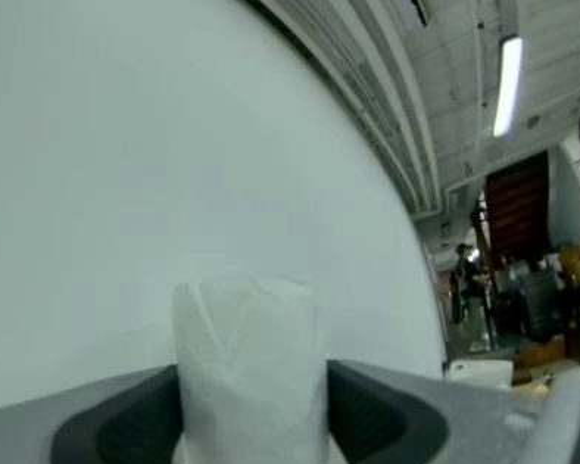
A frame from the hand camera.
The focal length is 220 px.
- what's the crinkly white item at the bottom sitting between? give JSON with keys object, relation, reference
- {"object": "crinkly white item", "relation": "between", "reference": "two black gripper fingers"}
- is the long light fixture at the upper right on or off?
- It's on, glowing bright white.
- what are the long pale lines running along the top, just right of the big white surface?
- They look like pipes or conduits running along the ceiling, bent by the lens distortion.
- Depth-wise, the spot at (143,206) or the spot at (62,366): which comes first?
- Should be the spot at (62,366).
